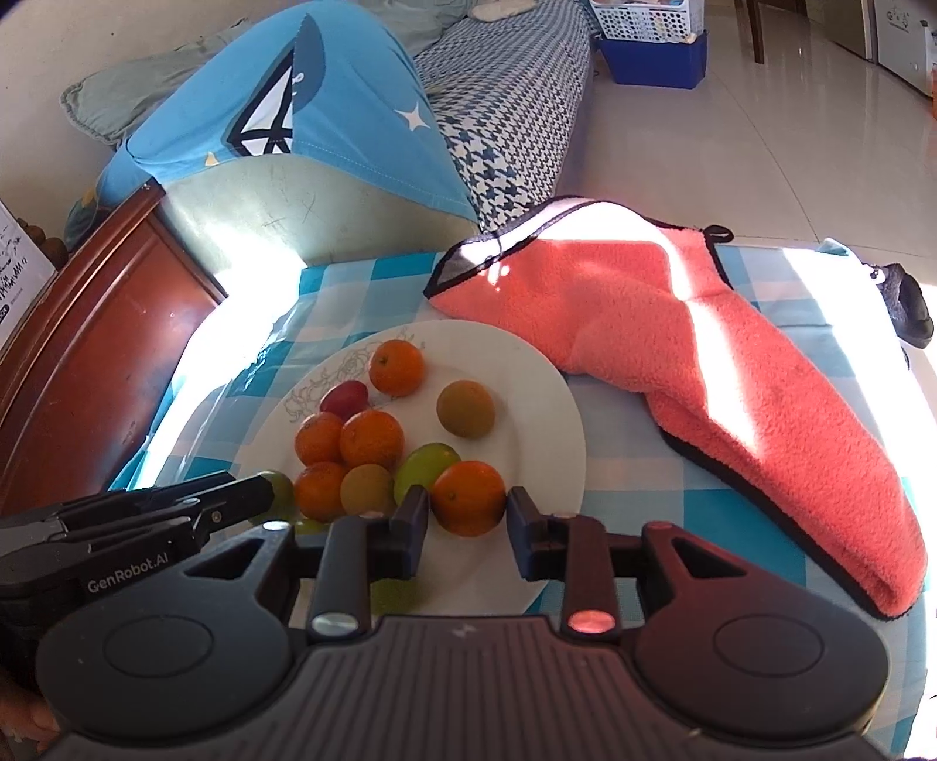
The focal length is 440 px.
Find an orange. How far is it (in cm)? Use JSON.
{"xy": [467, 497], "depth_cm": 13.0}
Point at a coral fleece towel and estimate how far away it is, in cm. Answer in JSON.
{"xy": [622, 300], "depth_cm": 19.9}
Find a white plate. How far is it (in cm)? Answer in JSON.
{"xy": [534, 445], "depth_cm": 19.2}
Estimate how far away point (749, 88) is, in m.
1.013
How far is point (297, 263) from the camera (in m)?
0.400
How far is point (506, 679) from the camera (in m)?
0.046
